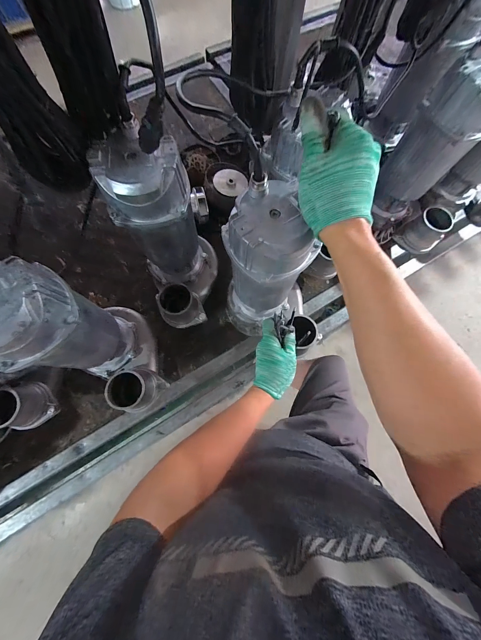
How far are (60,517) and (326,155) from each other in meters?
1.88

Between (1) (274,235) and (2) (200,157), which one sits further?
(2) (200,157)

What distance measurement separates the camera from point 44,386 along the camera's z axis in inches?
20.18

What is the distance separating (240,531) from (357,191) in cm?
34.7

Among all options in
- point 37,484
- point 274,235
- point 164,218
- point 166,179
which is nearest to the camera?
point 274,235

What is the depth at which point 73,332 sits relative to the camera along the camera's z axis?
0.35 metres

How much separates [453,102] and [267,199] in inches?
15.83

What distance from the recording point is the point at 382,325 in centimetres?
26.4

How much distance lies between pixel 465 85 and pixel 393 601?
66.4 cm

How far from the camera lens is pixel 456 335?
158.5 centimetres

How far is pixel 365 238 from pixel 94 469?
2.327 feet

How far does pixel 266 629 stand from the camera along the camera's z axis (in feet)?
0.51

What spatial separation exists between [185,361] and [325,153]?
0.53 metres

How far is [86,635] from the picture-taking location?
19.2 cm

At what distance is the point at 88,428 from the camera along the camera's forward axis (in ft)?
1.97

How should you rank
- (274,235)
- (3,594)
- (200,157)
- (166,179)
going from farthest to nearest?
(3,594), (200,157), (166,179), (274,235)

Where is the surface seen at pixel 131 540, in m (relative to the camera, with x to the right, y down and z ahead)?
(-0.118, 0.238, 0.270)

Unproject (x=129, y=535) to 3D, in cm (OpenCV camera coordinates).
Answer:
(-12.1, 23.7, 27.5)

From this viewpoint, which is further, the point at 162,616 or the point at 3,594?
the point at 3,594

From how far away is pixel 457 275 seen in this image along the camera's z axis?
5.263 feet

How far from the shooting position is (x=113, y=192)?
346mm

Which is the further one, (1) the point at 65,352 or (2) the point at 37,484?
(2) the point at 37,484

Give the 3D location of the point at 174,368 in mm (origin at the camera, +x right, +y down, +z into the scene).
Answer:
(-169, 122, 637)
